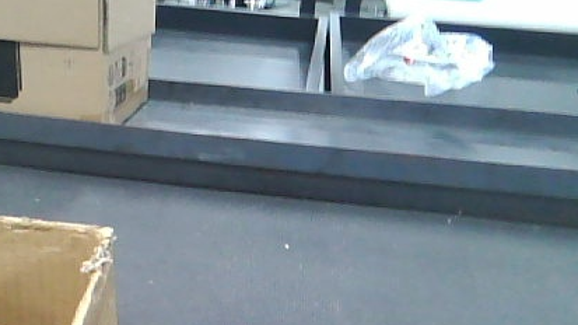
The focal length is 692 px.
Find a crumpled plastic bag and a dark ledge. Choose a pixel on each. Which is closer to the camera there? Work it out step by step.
Crumpled plastic bag: at (417, 55), depth ≈ 140.8 cm
Dark ledge: at (368, 161), depth ≈ 81.6 cm
Depths: 81.6 < 140.8
Closer: dark ledge
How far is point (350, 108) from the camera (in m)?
1.08
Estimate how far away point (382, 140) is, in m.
1.01
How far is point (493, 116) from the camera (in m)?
1.05
